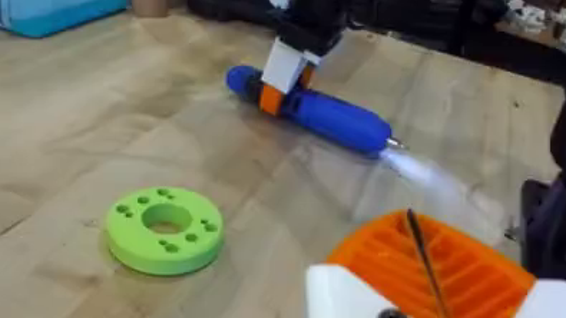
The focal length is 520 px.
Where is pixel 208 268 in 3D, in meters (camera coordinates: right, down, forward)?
(-0.057, 0.084, 0.392)

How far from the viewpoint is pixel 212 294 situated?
14.55 inches

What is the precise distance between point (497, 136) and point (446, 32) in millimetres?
943

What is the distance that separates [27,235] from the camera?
1.278 feet

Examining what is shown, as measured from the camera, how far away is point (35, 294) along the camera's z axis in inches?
13.51

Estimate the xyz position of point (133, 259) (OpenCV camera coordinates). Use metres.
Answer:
(-0.107, 0.073, 0.370)

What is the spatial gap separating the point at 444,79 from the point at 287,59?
1.226 ft

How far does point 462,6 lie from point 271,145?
1.14m

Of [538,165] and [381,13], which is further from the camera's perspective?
[381,13]

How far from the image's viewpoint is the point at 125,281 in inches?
14.42

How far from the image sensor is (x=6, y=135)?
49.7cm

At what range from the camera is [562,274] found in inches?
16.75

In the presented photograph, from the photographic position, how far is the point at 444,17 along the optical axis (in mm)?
1541

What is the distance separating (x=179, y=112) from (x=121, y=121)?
0.07 metres

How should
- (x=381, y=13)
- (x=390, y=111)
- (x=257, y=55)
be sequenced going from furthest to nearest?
(x=381, y=13) → (x=257, y=55) → (x=390, y=111)

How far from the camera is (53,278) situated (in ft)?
1.17

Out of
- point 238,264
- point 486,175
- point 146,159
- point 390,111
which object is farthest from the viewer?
point 390,111

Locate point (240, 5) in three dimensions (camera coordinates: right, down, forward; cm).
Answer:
(-6.9, -24.6, 86.4)

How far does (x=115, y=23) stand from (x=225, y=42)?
164 millimetres

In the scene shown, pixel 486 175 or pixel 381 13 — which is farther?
pixel 381 13

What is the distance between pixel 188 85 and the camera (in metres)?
0.66

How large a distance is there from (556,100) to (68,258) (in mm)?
776
